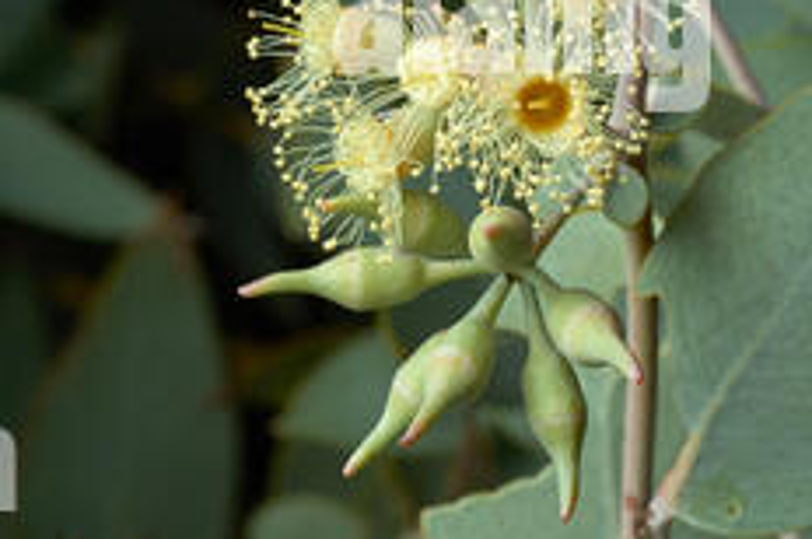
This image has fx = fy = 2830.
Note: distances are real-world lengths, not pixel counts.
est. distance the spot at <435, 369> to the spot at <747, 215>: 0.03 m
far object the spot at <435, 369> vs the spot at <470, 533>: the spot at <470, 533>
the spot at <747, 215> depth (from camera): 0.21 m
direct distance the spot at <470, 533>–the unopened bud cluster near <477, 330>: 0.05 m
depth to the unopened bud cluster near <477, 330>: 0.20 m
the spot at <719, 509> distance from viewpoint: 0.22 m
